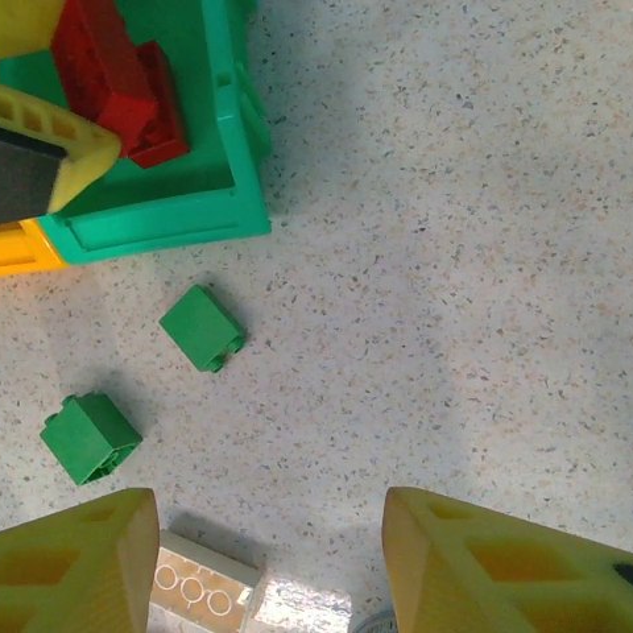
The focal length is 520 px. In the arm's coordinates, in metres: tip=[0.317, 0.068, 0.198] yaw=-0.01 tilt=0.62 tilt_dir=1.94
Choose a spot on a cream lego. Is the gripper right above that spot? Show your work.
Cream lego: pixel (209, 586)
Where the gripper would land: (360, 423)
Gap right in the picture ≈ -0.079 m
Gap up in the picture ≈ -0.084 m
Picture right, in the arm's axes = (cos(yaw), sin(yaw)) = (cos(-0.01), sin(-0.01)) = (1.000, -0.010)
Picture up, in the arm's axes = (-sin(yaw), cos(yaw)) = (0.010, 1.000)
Move = gap right · picture right + gap up · picture up = -0.079 · (1.000, -0.010) + (-0.084) · (0.010, 1.000) = (-0.080, -0.083) m
Goal = tip + move = (0.317, 0.068) + (-0.080, -0.083) = (0.237, -0.015) m
Distance to move = √((-0.080)² + (-0.083)²) = 0.115 m
Lined up (within 0.02 m)? 0.115 ≥ 0.02, so no
